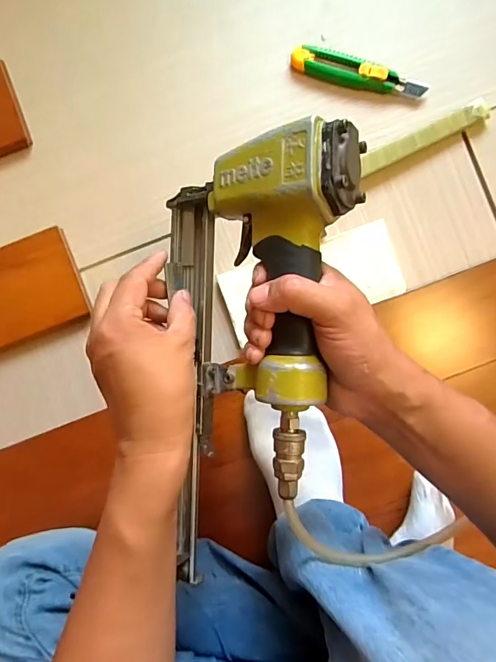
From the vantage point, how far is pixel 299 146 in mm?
269

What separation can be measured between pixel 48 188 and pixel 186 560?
1.619 feet

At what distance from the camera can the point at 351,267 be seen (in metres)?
0.536

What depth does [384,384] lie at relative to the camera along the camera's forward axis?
0.899 ft

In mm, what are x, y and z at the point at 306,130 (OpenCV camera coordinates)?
(38, -129, 266)

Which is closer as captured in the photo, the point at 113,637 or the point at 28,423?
the point at 113,637

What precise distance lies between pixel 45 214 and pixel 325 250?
0.383 meters

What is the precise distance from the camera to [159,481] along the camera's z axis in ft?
0.886

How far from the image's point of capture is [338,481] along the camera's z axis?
1.668ft

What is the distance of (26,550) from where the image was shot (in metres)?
0.429

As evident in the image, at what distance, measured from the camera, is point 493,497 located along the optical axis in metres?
0.268

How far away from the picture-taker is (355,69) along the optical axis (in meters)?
0.528

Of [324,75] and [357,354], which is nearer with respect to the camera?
[357,354]

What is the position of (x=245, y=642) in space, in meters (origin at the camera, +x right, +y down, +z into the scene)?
(-0.002, 0.320, 0.426)

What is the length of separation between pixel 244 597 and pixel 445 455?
0.988ft

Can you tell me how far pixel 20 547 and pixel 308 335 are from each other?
1.274 feet

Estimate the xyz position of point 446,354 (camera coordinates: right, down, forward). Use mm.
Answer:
(260, 31, 541)

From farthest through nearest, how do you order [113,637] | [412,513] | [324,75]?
[324,75]
[412,513]
[113,637]

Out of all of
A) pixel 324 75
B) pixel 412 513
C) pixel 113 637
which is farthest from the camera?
pixel 324 75

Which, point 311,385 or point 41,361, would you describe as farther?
point 41,361

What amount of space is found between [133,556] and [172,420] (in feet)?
0.288

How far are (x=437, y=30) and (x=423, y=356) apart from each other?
424mm

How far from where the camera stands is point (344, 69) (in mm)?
530
